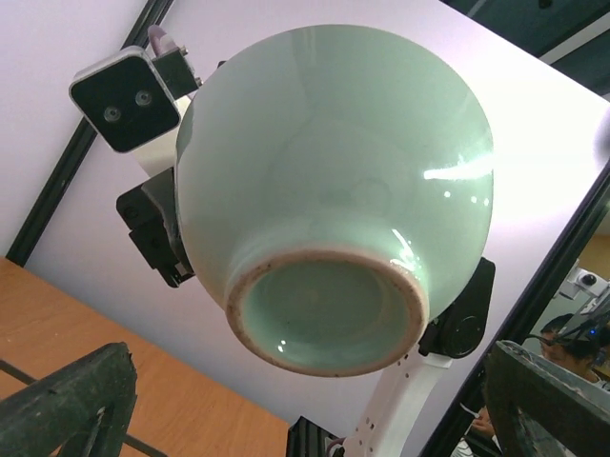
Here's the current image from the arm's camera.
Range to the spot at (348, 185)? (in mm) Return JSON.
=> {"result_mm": 90}
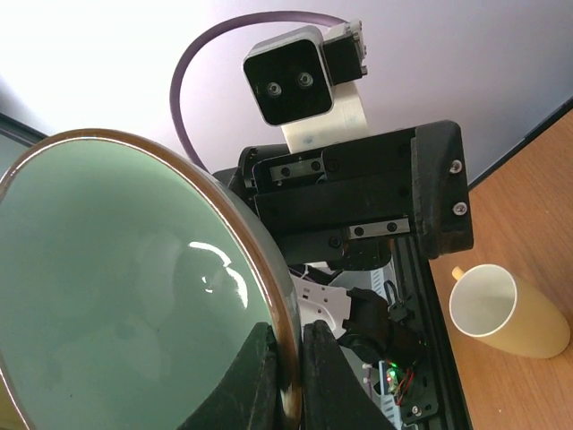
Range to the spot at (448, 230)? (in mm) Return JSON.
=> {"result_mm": 175}
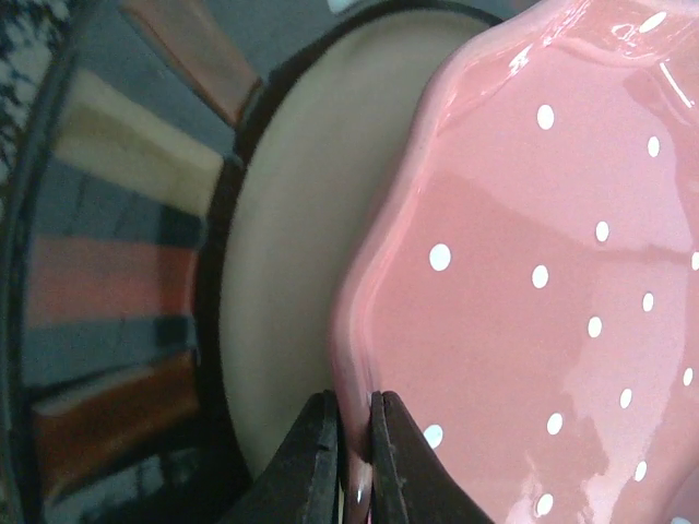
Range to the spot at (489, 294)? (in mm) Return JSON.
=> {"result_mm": 119}
